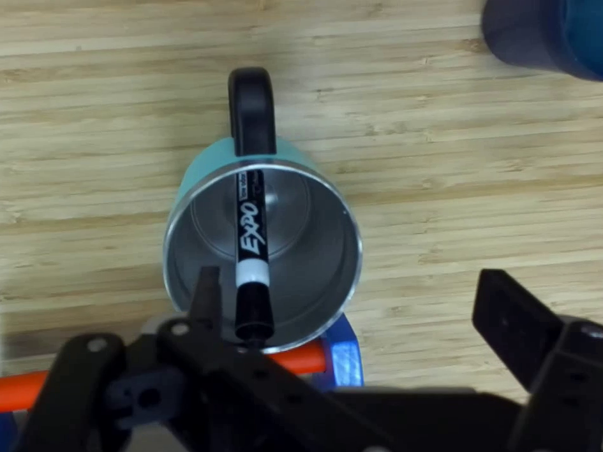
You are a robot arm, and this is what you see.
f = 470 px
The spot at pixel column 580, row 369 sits 9.8 cm from the camera.
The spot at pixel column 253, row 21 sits 27.8 cm from the camera.
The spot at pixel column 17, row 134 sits 27.4 cm from the camera.
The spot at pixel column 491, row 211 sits 34.0 cm from the camera.
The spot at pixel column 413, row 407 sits 9.3 cm from the camera.
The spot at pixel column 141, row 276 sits 31.4 cm from the camera.
